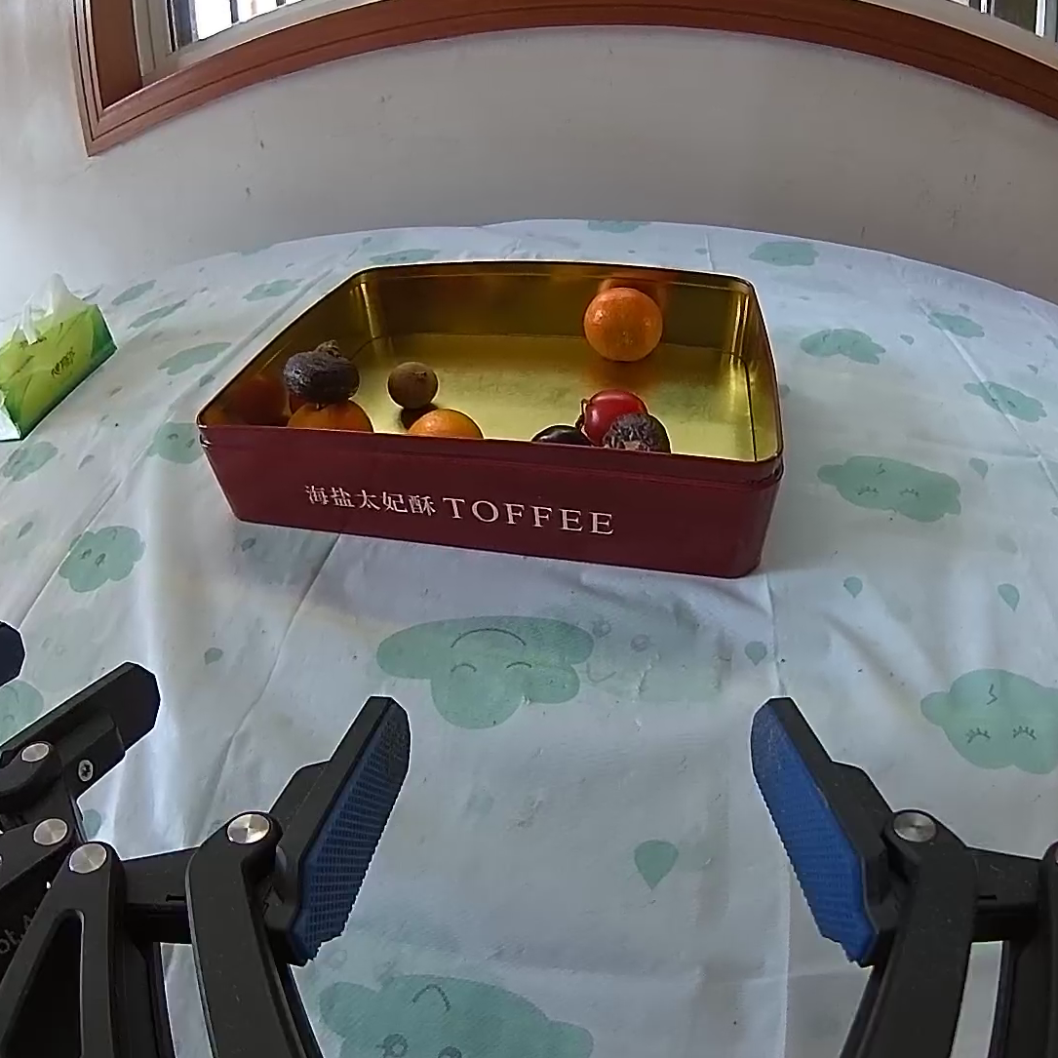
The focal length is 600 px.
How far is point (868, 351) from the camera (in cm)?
34.6
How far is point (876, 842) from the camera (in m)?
0.067
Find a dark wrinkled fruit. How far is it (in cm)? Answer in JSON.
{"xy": [639, 432], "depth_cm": 21.7}
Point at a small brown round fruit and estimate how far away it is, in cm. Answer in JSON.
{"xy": [411, 383], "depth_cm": 28.1}
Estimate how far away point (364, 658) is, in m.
0.191
